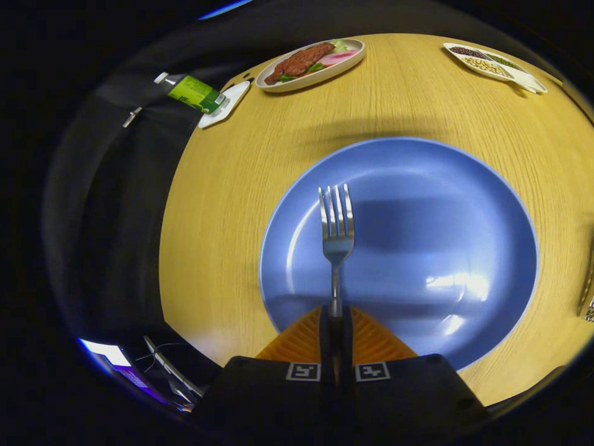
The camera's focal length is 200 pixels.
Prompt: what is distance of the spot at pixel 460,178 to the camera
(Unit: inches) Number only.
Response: 4.4

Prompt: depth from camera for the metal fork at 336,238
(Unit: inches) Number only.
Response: 6.1

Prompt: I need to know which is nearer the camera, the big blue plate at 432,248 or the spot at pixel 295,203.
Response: big blue plate at 432,248

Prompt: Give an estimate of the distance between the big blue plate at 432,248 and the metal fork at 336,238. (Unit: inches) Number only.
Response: 3.0

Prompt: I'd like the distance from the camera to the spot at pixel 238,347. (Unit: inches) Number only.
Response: 8.8

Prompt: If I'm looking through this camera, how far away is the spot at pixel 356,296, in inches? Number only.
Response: 5.8

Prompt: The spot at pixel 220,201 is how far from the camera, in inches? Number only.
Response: 11.0

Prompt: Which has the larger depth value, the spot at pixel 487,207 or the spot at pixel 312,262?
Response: spot at pixel 312,262

